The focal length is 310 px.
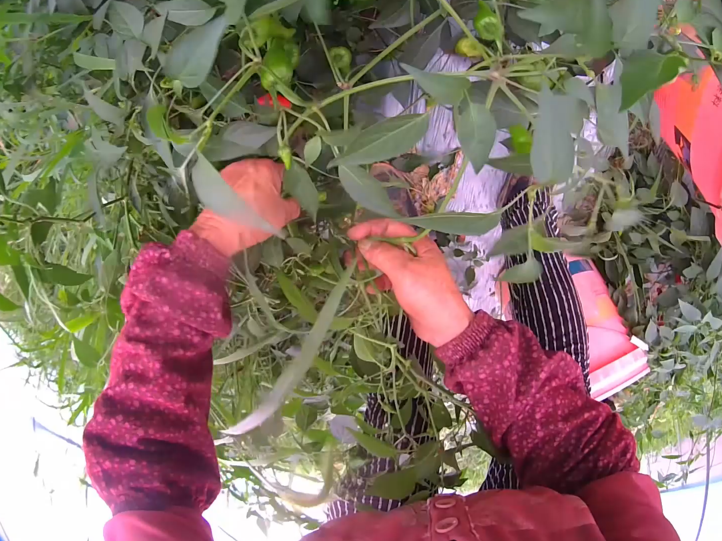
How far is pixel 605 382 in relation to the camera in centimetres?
40.0

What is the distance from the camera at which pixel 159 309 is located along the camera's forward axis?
0.20 metres

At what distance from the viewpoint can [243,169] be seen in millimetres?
255

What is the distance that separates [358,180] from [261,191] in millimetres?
106

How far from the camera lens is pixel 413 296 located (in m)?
0.24

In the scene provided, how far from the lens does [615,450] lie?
157 mm

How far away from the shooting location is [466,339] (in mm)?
235

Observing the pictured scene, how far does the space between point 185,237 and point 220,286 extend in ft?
0.17

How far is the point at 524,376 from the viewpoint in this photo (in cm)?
21.5

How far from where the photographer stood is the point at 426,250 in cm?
25.7

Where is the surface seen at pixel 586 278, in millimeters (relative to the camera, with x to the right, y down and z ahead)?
(479, 20, 532)

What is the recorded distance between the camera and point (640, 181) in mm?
452

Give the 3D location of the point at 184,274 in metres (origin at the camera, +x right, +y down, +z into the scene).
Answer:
(-0.132, 0.004, 0.204)

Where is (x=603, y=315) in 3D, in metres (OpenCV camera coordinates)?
(0.477, 0.092, 0.469)

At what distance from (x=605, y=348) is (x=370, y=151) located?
605mm
